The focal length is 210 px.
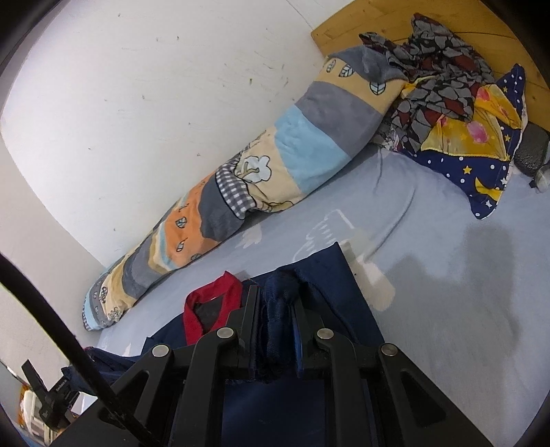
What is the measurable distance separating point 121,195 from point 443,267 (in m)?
1.368

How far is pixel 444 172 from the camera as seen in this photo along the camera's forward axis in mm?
252

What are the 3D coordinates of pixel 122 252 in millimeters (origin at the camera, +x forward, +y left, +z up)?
(1177, 1014, -104)

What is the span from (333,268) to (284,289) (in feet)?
0.638

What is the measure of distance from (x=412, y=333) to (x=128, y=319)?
3.141 ft

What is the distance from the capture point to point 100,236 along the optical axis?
1.082 metres

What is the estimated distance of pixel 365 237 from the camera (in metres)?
0.307

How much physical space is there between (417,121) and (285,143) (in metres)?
0.321

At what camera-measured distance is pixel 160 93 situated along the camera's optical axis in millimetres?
749

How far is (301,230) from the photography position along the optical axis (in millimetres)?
422

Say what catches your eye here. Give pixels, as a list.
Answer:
- wooden headboard (378, 20)

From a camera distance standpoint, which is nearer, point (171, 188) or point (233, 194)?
point (233, 194)

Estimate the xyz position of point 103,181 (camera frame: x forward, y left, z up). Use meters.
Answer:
(0.908, 0.968, 0.323)

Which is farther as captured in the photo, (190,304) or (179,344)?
(190,304)

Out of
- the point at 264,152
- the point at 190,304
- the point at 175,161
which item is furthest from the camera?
the point at 175,161

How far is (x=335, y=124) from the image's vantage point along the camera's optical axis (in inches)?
15.64

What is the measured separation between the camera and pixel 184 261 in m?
0.614

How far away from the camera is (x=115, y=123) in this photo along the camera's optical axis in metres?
0.763
